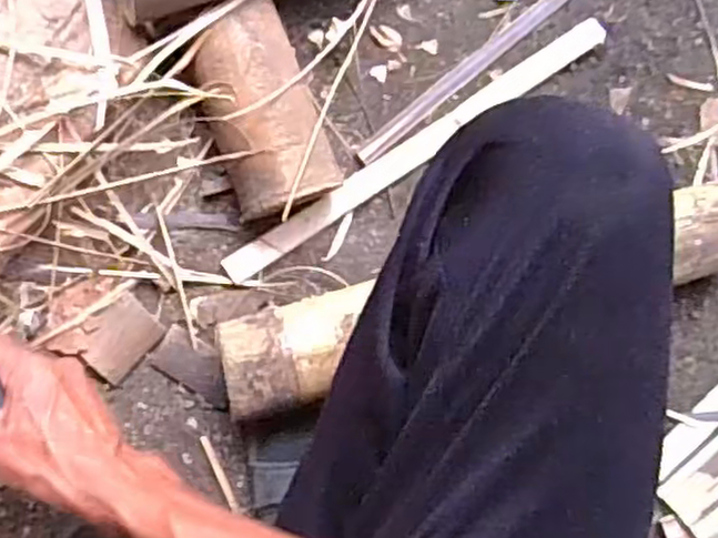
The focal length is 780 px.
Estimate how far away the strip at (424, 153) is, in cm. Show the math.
Edges: (226, 276), (603, 27)
Physical span ≈ 38.5 cm
Span in the image = √((603 - 226)² + (276 - 27)²) = 452 px
Distance = focal length · physical span / span in the image = 780 · 38.5 / 452 = 66.4 cm
